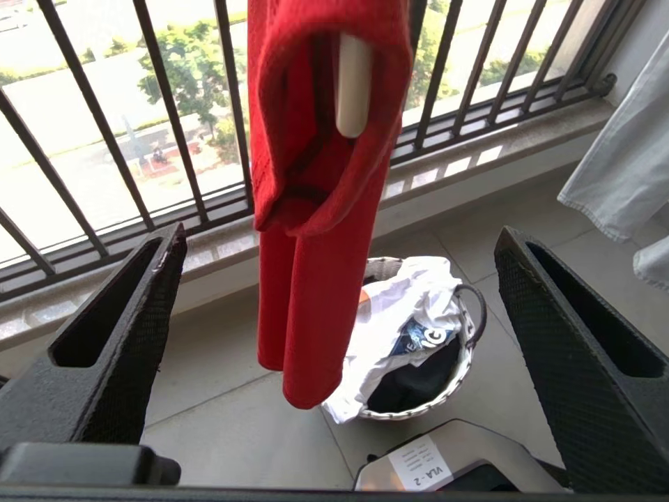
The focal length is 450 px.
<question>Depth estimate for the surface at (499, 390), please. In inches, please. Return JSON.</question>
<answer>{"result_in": 51.8}</answer>
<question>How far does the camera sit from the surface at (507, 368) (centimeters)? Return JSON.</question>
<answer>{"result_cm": 135.1}</answer>
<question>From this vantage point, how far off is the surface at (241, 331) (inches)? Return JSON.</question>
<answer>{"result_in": 52.6}</answer>
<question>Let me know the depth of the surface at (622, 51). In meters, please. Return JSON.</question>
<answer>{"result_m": 1.480}</answer>
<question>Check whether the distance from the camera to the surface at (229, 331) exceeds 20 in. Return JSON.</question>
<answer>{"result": true}</answer>
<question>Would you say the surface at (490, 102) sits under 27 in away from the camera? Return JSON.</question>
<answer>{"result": false}</answer>
